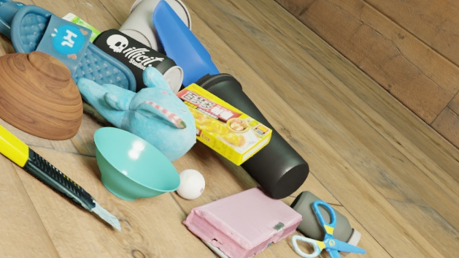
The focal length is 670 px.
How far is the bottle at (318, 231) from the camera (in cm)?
103.0
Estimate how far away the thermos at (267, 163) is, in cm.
104.4
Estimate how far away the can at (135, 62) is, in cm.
108.5
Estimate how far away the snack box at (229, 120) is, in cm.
98.2
